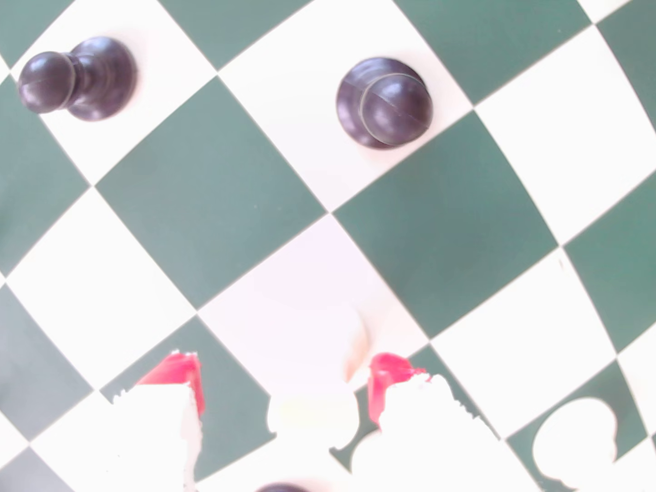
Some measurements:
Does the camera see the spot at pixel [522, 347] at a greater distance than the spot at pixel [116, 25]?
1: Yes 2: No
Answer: 1
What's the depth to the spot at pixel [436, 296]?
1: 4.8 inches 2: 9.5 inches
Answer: 1
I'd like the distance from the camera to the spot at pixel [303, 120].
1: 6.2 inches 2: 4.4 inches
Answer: 2
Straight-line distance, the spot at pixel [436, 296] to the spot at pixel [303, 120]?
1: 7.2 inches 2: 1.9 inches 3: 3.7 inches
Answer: 2
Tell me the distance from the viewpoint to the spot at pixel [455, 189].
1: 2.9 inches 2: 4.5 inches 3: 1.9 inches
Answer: 2
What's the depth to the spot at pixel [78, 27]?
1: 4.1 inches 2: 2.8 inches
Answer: 1
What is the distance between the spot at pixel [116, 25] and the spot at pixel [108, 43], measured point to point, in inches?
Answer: 0.2 inches
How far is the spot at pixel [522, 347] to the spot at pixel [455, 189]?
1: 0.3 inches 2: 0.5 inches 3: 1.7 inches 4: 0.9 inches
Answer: 3
